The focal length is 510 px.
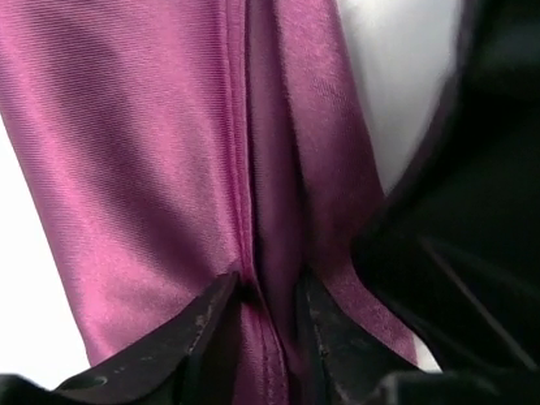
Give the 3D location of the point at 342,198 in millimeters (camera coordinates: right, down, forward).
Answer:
(19, -1, 131)

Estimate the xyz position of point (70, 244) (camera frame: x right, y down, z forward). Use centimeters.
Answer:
(-5.6, 1.2, 14.5)

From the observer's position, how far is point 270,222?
0.130m

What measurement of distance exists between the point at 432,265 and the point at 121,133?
8.6 centimetres

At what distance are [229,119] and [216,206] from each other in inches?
0.91

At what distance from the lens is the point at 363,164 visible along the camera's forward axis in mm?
129

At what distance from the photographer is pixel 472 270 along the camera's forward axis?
0.081 m

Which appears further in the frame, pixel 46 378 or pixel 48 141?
pixel 46 378

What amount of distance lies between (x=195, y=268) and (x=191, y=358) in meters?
0.052

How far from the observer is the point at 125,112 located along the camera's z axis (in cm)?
13.3

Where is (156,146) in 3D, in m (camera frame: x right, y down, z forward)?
(-0.029, -0.014, 0.135)

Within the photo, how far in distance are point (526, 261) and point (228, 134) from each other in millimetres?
78

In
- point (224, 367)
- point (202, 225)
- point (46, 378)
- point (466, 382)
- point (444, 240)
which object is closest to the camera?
point (466, 382)

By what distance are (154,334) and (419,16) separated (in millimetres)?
96

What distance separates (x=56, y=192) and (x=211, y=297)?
55 millimetres

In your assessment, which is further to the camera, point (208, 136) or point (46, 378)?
point (46, 378)

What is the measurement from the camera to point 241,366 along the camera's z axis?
0.472 feet

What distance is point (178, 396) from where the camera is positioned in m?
0.088

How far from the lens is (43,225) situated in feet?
0.484

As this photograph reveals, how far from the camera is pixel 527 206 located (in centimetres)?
6.9

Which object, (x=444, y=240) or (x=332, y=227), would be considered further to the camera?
(x=332, y=227)

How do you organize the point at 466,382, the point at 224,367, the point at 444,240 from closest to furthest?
the point at 466,382, the point at 444,240, the point at 224,367

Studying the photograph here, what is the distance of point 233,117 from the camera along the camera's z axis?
126 millimetres
